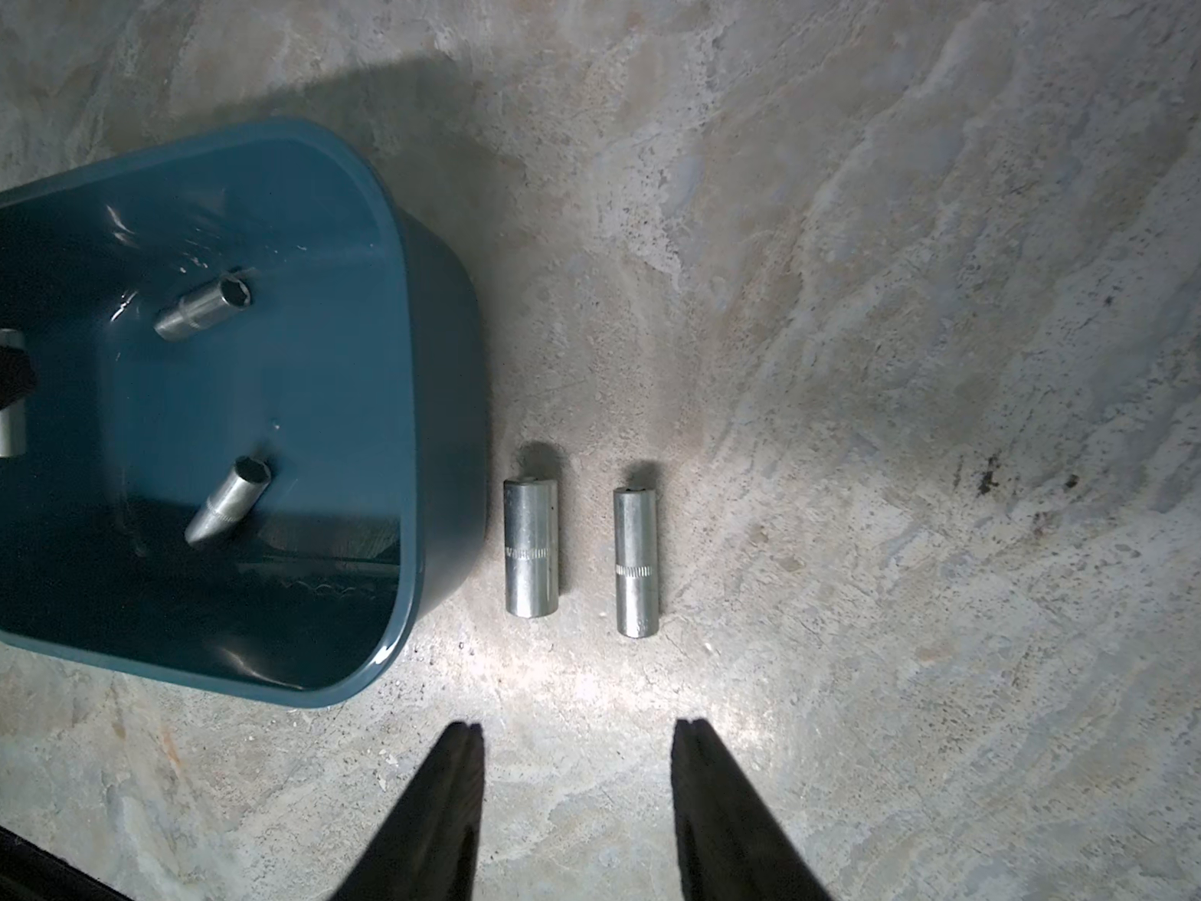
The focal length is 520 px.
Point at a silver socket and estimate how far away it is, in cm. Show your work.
Position in the image: (533, 585)
Edge pixels: (530, 479), (532, 617)
Size in the image = sqrt((532 - 530)**2 + (617 - 479)**2) = 138 px
Real size ~ 4.6 cm
Distance from the camera = focal length * real size / size in the image = 520 * 4.6 / 138 = 17.3 cm
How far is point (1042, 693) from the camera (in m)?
0.152
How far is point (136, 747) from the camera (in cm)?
28.7
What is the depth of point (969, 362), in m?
0.150
